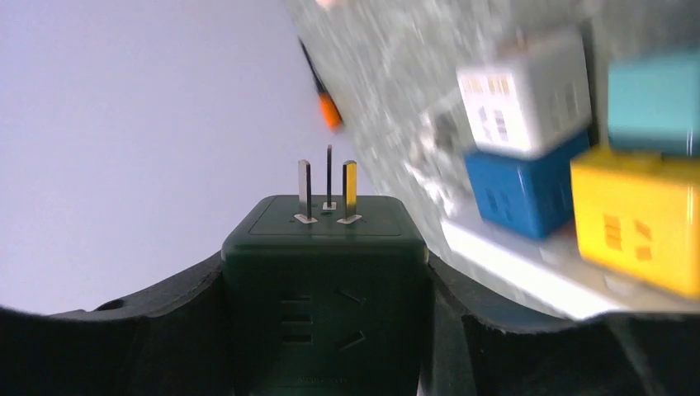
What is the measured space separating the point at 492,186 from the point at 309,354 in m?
0.194

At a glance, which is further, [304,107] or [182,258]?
[304,107]

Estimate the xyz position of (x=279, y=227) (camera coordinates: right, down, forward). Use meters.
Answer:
(-0.021, 0.008, 0.106)

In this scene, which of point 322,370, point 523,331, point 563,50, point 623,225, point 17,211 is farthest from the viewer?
point 17,211

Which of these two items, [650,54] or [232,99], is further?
[232,99]

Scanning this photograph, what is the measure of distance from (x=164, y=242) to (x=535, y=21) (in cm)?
60.2

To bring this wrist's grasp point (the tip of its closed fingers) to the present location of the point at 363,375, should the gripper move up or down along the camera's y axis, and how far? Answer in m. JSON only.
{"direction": "down", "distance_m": 0.033}

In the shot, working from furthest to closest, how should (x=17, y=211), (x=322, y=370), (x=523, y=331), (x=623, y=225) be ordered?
1. (x=17, y=211)
2. (x=623, y=225)
3. (x=322, y=370)
4. (x=523, y=331)

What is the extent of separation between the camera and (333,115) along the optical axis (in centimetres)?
66.5

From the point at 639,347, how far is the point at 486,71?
0.213 metres

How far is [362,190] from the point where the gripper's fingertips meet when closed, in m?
0.546

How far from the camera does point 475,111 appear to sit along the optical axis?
0.791 feet

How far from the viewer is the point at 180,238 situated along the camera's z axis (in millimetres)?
609

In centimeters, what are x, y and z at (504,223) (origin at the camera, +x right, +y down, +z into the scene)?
(11.4, 1.7, 25.9)

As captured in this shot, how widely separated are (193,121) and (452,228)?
0.513 meters

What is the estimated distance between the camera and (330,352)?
10.0 cm

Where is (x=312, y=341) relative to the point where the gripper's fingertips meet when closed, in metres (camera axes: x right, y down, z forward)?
(-0.004, 0.022, -0.050)

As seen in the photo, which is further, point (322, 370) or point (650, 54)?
point (650, 54)

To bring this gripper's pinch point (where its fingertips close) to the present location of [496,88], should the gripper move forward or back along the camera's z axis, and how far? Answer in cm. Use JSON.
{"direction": "forward", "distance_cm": 6.4}

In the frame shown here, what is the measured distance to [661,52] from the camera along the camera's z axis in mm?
183

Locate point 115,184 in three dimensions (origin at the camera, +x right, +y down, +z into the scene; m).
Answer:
(-0.390, -0.026, 0.589)

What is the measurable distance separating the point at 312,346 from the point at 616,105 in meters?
0.184

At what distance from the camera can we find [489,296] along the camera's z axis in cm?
8.6

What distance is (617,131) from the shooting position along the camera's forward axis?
0.585 feet

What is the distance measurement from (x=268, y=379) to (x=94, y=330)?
0.064 metres

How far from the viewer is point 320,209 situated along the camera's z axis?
0.122 metres

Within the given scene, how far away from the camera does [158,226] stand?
602mm
